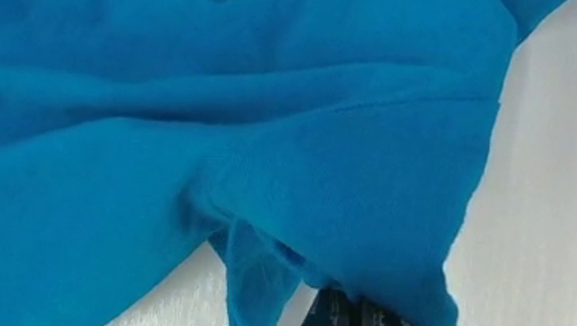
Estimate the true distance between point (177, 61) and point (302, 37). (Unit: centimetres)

3.4cm

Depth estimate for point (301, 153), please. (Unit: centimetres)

15.6cm

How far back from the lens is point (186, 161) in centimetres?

17.8cm

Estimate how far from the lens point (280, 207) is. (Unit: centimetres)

15.3cm

